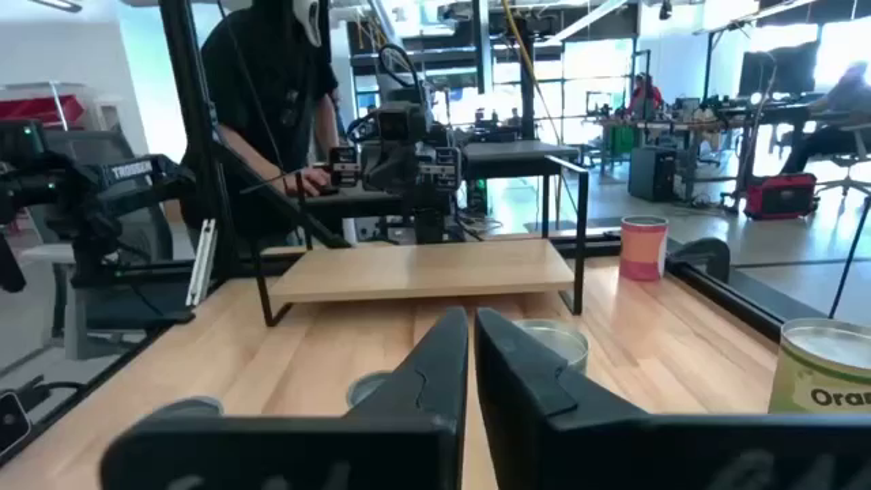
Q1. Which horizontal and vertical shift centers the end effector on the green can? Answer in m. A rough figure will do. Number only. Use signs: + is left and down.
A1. -0.23, +0.10

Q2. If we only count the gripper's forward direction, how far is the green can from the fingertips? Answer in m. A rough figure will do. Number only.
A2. 0.13

